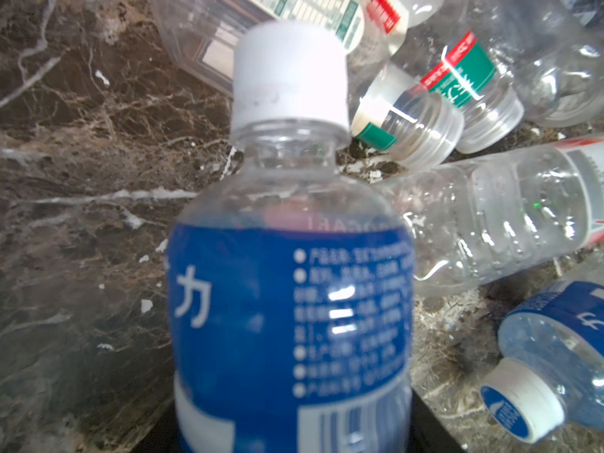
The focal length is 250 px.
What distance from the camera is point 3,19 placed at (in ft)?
0.424

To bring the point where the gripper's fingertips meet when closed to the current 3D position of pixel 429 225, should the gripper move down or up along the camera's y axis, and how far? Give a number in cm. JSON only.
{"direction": "up", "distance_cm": 4.9}

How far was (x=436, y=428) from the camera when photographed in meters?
0.073

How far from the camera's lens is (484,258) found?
11.6 centimetres

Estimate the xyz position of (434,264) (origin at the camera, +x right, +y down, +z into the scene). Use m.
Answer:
(0.057, 0.015, 0.112)

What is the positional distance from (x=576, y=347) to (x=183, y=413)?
7.45 inches

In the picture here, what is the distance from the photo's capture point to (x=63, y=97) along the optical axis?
5.25 inches

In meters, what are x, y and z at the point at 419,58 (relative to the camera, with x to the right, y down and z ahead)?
(0.066, -0.089, 0.144)

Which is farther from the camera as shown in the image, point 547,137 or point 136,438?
point 547,137

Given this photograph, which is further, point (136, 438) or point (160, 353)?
point (160, 353)

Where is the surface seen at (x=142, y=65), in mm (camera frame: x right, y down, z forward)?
(-95, -89, 145)

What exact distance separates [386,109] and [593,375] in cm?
16.2

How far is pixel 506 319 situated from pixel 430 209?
0.395 feet

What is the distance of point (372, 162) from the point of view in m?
0.177

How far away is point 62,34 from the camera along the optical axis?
0.136 metres

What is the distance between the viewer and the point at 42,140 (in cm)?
12.9

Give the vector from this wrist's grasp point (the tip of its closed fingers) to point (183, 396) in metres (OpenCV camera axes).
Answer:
(-0.025, -0.009, -0.033)

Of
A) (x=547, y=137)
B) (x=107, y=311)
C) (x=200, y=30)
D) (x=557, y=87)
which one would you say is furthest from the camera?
(x=547, y=137)

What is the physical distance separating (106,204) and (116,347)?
71 mm

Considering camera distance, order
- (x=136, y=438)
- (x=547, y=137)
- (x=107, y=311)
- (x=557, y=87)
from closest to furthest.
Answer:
1. (x=136, y=438)
2. (x=107, y=311)
3. (x=557, y=87)
4. (x=547, y=137)

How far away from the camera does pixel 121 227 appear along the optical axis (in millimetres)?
135

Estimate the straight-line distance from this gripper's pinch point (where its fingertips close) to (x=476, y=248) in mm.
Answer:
92

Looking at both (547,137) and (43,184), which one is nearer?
(43,184)

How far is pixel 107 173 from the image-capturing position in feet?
0.445

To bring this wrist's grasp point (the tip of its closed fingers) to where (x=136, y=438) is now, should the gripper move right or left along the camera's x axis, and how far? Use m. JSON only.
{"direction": "left", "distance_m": 0.038}

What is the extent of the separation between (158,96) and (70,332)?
0.417ft

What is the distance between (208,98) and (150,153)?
0.047 meters
